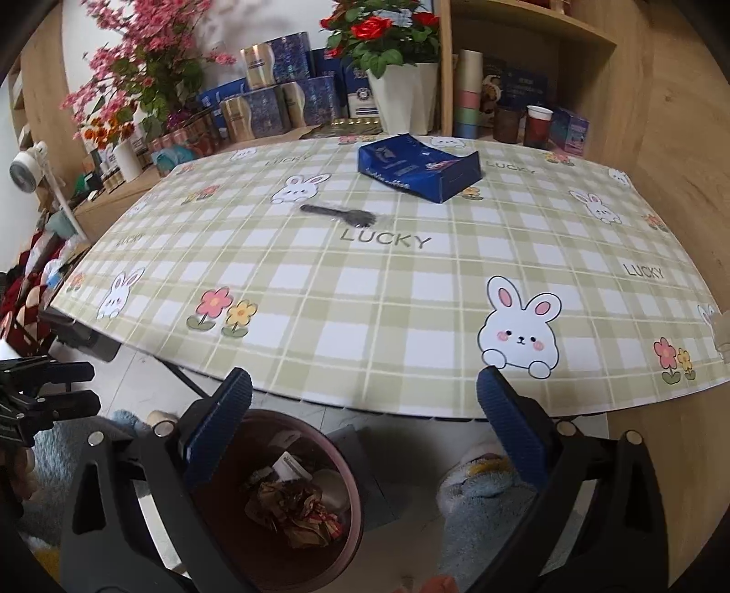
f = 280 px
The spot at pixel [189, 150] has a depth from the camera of 0.667 m.
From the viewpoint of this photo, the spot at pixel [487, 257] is 0.259 m away.
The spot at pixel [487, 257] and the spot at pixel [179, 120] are 1.202 m apart.
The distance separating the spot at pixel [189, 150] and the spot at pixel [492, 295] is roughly 0.908 m.
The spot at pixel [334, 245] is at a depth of 0.290 m.
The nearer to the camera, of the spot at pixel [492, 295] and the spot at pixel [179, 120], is the spot at pixel [492, 295].
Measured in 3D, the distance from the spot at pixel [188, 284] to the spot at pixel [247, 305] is 0.098 m.
